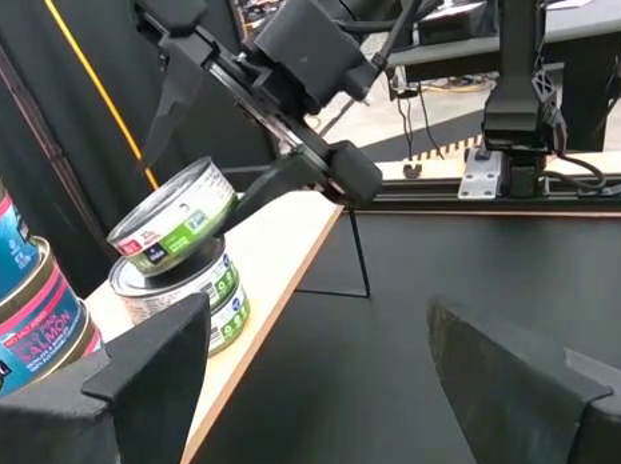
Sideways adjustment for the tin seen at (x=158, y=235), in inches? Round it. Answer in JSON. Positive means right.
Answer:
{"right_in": -3}
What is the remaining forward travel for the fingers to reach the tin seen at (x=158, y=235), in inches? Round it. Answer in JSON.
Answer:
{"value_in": 6}
